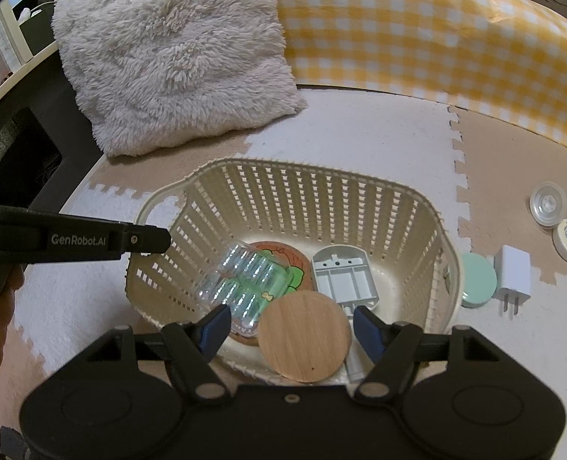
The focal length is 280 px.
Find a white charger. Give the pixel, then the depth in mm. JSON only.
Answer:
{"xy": [512, 277], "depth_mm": 182}

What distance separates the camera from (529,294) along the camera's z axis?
0.168 metres

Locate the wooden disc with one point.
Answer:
(305,336)

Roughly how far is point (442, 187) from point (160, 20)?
1.310ft

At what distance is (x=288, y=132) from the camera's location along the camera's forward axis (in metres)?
0.381

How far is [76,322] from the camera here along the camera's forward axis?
266 mm

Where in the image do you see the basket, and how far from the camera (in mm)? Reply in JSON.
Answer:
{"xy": [444, 244], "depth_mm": 139}

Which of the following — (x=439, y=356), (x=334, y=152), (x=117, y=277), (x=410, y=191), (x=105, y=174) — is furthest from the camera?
(x=105, y=174)

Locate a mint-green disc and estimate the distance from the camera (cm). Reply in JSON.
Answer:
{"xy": [478, 279], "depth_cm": 20.0}

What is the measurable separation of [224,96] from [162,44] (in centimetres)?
11.6

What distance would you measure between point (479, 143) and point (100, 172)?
2.067 feet

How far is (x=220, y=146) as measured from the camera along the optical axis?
392mm

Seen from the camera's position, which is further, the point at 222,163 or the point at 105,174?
the point at 105,174

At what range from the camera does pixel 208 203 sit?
236 millimetres

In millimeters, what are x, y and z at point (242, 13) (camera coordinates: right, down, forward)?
(-54, -274, 272)

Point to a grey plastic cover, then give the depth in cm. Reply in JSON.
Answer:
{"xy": [343, 277], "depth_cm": 22.0}

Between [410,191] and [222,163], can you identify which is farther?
[222,163]

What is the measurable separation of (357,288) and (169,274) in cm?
15.1

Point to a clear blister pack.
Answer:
(247, 281)

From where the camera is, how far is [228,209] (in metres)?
0.253

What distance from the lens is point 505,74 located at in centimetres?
26.6

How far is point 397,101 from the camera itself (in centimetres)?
38.8

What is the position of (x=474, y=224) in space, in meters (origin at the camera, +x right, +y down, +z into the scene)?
(0.200, -0.008, 0.246)
